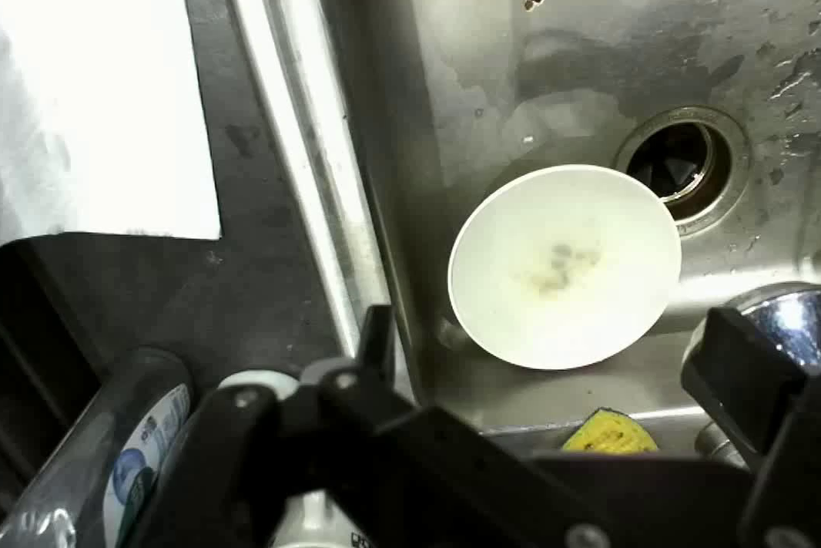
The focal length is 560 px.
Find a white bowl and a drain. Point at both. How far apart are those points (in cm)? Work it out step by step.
White bowl: pixel (564, 256), depth: about 47.0 cm
Drain: pixel (684, 156), depth: about 50.3 cm
Difference in the image plane: about 14.4 cm
Depth difference = 50.3 - 47.0 = 3.3 cm
Total distance = sqrt(difference in the image plane^2 + depth difference^2) = sqrt(14.4^2 + 3.3^2) = 14.8 cm
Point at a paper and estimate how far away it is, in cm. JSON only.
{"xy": [82, 152], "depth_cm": 32.1}
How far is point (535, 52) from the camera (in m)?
0.419
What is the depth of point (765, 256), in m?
0.507
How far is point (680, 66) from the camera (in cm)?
42.7
